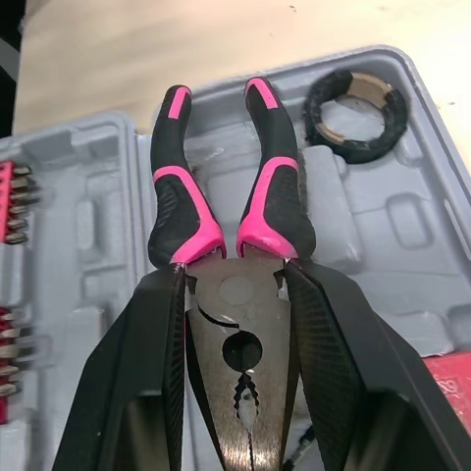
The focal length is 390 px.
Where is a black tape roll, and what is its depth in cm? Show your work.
Pixel: (367, 87)
Edge pixels: (309, 93), (398, 138)
Apparent span = √((398 − 309)² + (138 − 93)²) = 100 px
Real span ≈ 4.4 cm
Depth = focal length × real span / apparent span = 390 × 4.4 / 100 = 17.2 cm
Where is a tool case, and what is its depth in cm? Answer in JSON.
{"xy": [404, 223], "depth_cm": 15.4}
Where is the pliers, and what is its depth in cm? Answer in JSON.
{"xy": [242, 360], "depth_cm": 8.7}
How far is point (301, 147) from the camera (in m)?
0.183
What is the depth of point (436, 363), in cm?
12.4
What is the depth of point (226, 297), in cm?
9.4
